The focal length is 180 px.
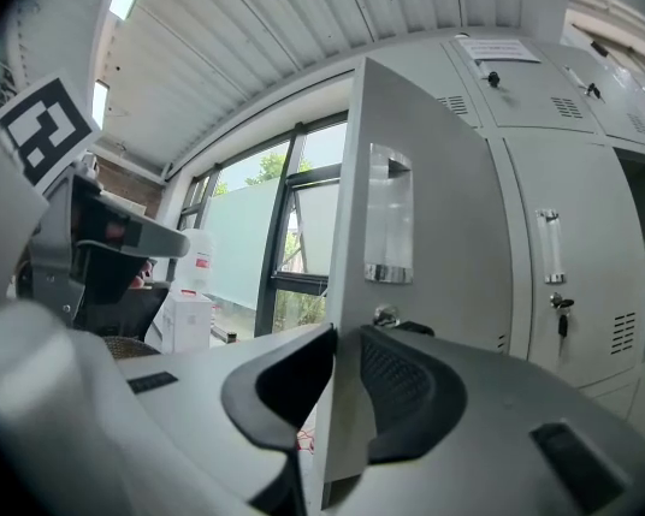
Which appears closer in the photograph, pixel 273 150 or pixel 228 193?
pixel 273 150

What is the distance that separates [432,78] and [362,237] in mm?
490

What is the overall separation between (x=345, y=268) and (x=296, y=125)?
2004 mm

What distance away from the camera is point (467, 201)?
0.449ft

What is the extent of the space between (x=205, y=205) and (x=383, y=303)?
9.838 feet

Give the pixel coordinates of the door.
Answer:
(424, 209)

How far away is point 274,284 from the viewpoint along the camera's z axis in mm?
1374

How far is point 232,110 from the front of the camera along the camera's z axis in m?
1.724

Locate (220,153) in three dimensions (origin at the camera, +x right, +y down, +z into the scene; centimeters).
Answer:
(-148.9, -142.9, 218.3)

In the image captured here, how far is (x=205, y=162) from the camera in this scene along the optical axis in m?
2.460

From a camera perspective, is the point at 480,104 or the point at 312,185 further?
the point at 312,185

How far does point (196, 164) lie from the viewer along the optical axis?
8.179 feet

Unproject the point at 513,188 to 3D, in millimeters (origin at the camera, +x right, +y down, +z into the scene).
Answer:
(290, -99, 174)

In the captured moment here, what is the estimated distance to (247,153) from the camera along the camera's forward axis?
2076 millimetres

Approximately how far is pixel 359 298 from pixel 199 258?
4.646 feet

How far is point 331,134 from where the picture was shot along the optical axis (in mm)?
1443

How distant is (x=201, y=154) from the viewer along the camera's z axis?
2.266 meters

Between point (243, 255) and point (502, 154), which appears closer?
point (502, 154)
